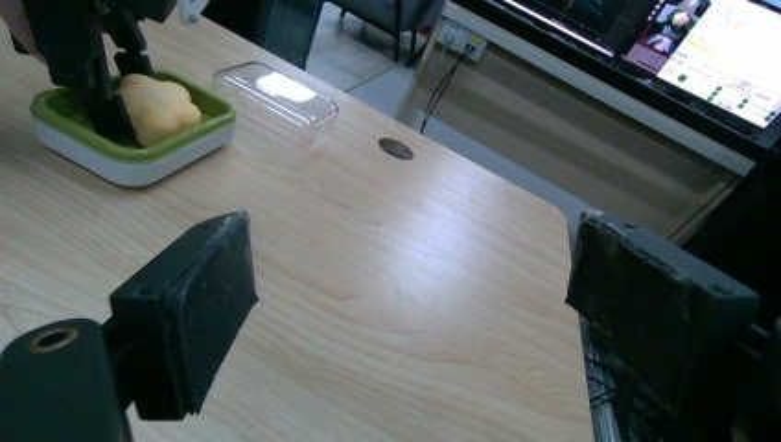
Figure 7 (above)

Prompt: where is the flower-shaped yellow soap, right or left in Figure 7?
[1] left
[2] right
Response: 1

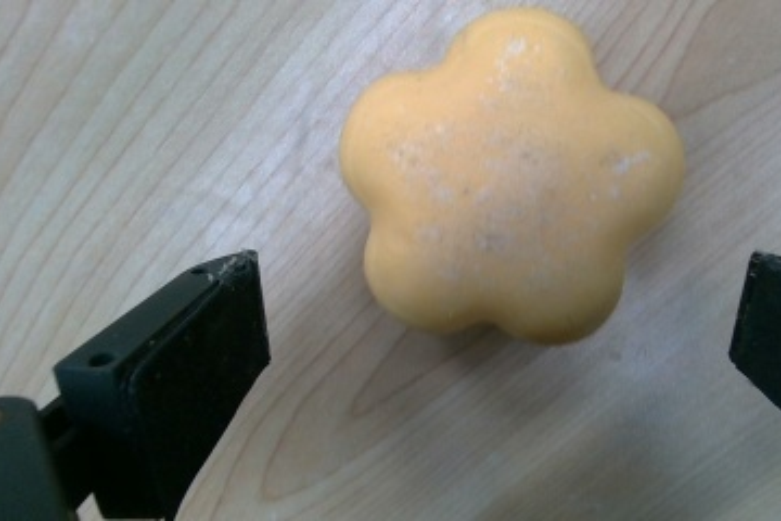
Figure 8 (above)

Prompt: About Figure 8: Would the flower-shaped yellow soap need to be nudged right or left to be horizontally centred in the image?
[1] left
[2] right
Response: 1

